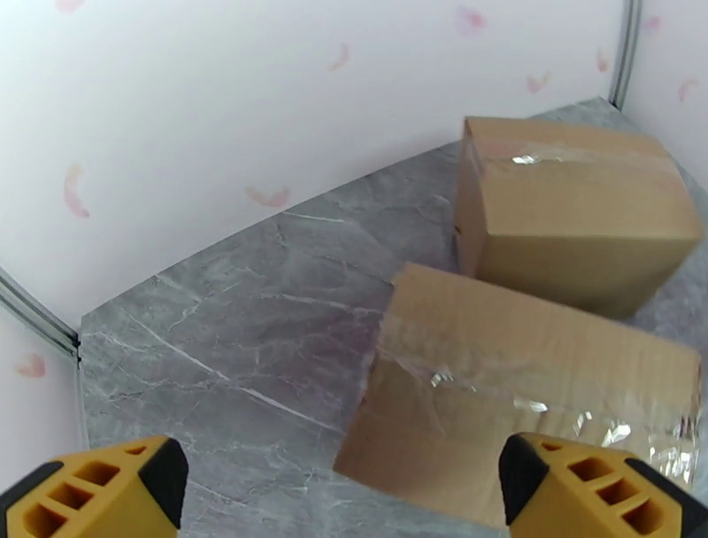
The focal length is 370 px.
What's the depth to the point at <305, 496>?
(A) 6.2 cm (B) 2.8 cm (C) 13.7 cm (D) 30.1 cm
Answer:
D
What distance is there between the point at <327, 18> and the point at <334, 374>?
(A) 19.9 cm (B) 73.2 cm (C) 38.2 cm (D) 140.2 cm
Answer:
C
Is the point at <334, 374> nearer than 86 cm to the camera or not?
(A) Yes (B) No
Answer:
A
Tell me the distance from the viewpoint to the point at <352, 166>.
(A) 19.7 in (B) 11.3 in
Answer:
A
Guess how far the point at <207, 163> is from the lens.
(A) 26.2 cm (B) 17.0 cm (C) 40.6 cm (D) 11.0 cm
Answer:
C
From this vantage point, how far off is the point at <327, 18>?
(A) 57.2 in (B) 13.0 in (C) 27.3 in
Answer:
B
